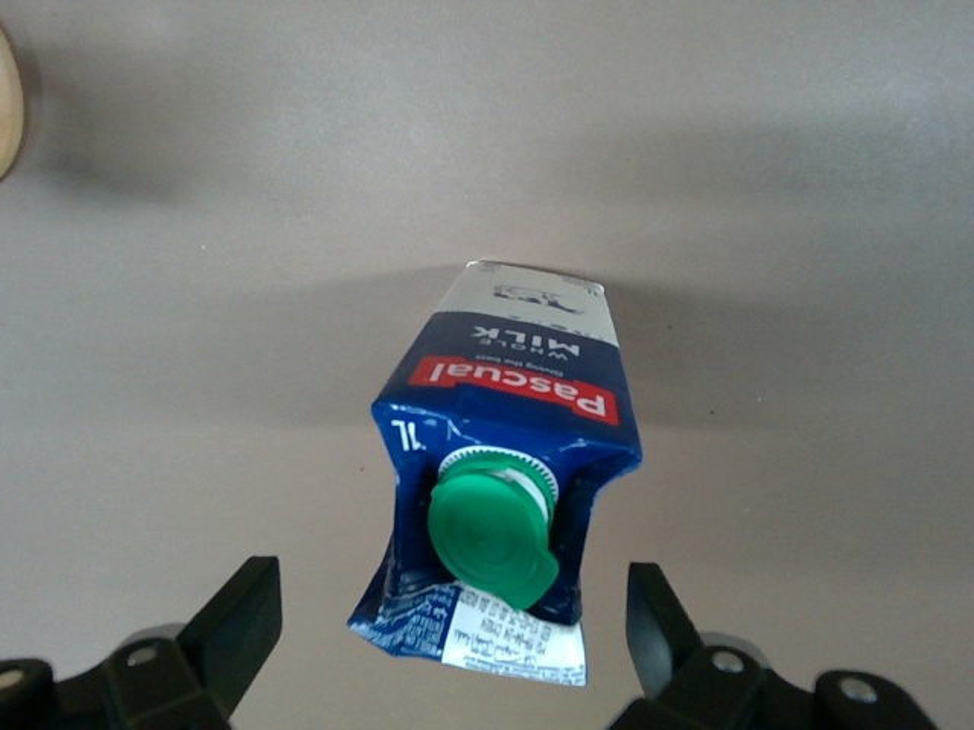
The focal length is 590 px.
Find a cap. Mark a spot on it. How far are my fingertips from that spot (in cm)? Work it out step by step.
Where the fingertips would meet: pixel (454, 594), depth ≈ 16.4 cm
Cap: pixel (495, 495), depth ≈ 13.8 cm
Ahead = object depth - fingertip depth = 13.8 - 16.4 = -2.6 cm
Right of the fingertips ≈ 1.1 cm
Down from the fingertips ≈ -3.3 cm
Distance = √(ahead² + right² + down²) = √((-2.6)² + 1.1² + (-3.3)²) = 4.3 cm
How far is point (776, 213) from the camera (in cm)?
29.7
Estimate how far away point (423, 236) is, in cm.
31.9
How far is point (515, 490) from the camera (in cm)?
13.7
